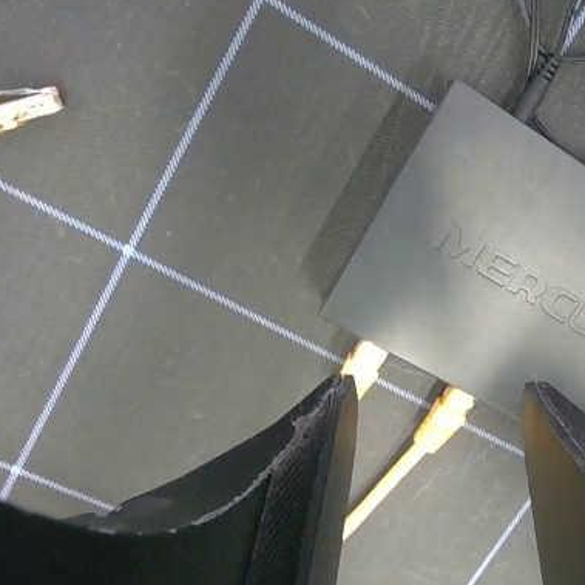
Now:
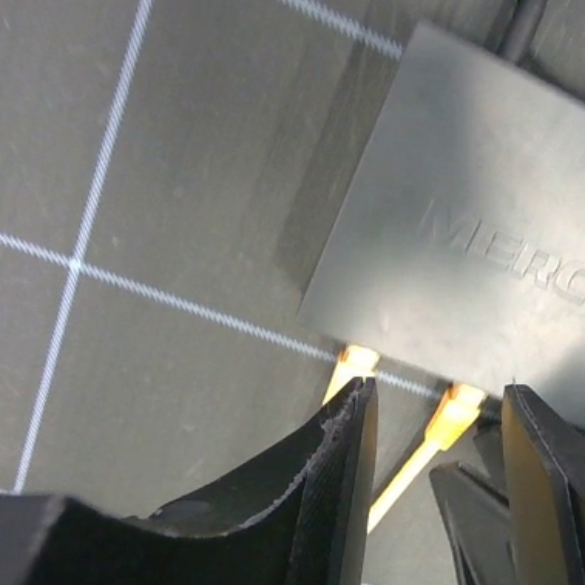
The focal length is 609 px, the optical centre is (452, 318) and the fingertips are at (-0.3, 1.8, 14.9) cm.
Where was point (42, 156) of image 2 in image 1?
[122, 155]
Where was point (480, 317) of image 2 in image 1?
[477, 327]
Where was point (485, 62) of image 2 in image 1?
[502, 116]
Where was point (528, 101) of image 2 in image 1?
[532, 150]
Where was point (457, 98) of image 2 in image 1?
[478, 141]
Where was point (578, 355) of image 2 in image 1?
[556, 369]
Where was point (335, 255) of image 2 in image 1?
[363, 259]
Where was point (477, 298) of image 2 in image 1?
[476, 310]
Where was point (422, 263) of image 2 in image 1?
[432, 275]
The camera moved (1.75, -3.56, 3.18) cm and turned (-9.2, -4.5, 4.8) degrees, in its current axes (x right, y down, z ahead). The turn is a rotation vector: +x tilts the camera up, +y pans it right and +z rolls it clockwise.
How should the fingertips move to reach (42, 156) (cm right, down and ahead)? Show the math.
Same point in image 1: (122, 155)
Lens distortion: small
Without the rotation = (122, 155) rotated by (9.2, 4.5, -4.8) degrees = (149, 81)
Parallax in x = 149 - 42 = 107 px
Pixels from centre = 149 - 452 = -303 px
Depth = (focal length × move right - pixels from centre × move ahead) / parallax = (609 × 1.75 - (-303) × 3.18) / 107 = (1065.75 - (-963.54)) / 107 = 2029.29 / 107 = 19.0 cm
Right of the camera ≈ -13.0 cm
Down from the camera ≈ -5.1 cm
From the fingertips = (right, down, depth) - fingertips = (-13.0, -5.1, 19.0) - (-0.3, 1.8, 14.9) = (-12.7, -6.9, 4.1) cm
Between the fingers? no
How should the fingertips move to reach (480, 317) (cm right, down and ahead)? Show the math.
Same point in image 1: (477, 327)
Lens distortion: small
Without the rotation = (477, 327) rotated by (9.2, 4.5, -4.8) degrees = (522, 224)
Parallax in y = 224 - 317 = -93 px
Pixels from centre = 224 - 318 = -94 px
Depth = (focal length × move down - pixels from centre × move ahead) / parallax = (609 × (-3.56) - (-94) × 3.18) / (-93) = (-2168.04 - (-298.92)) / (-93) = -1869.12 / (-93) = 20.1 cm
Right of the camera = (x - centre x) × depth / focal length = (480 - 452) × 20.1 / 609 = 0.9 cm
Down from the camera = (y - centre y) × depth / focal length = (317 - 318) × 20.1 / 609 = 0.0 cm
From the fingertips = (right, down, depth) - fingertips = (0.9, 0.0, 20.1) - (-0.3, 1.8, 14.9) = (1.2, -1.8, 5.2) cm
Between the fingers? no
